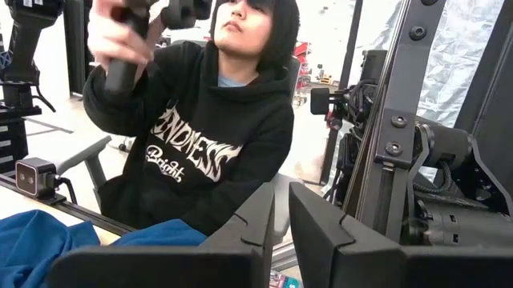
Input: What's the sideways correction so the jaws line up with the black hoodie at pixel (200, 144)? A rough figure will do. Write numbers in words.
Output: left by twelve centimetres
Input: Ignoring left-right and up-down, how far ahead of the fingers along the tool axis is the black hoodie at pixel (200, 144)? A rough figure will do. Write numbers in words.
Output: thirty-four centimetres
